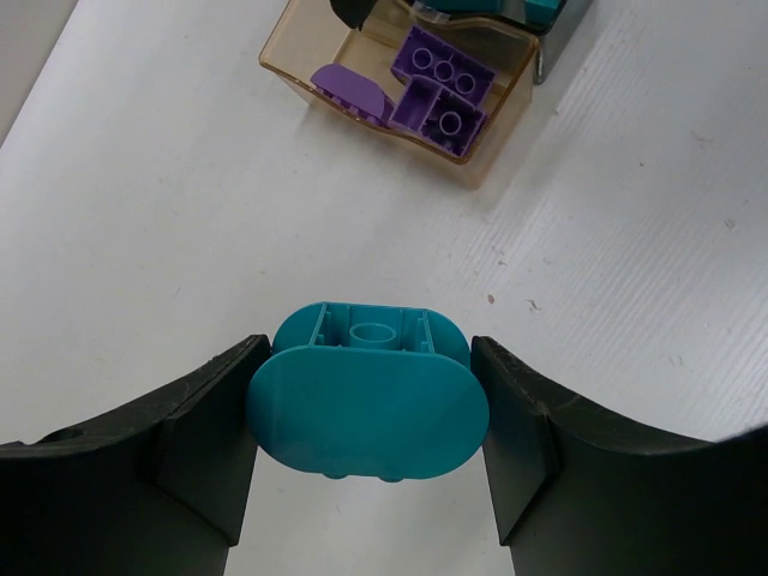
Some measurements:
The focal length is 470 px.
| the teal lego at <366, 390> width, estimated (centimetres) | 5.8 |
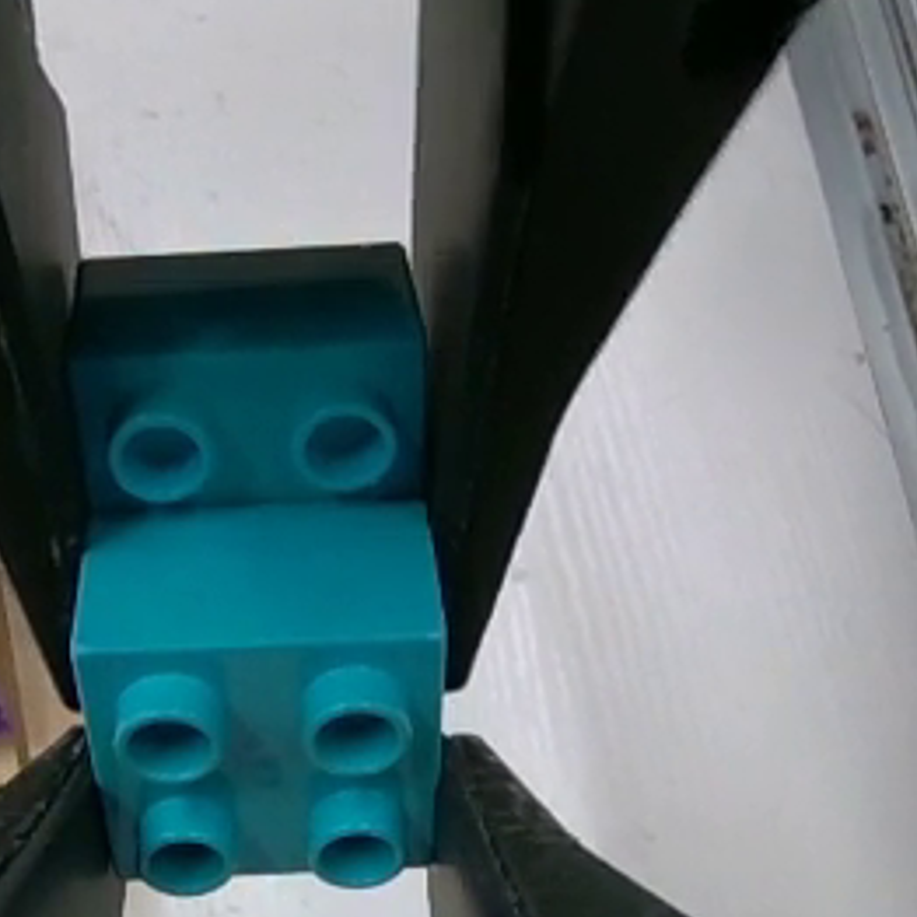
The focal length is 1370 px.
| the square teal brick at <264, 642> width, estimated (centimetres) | 3.1 |
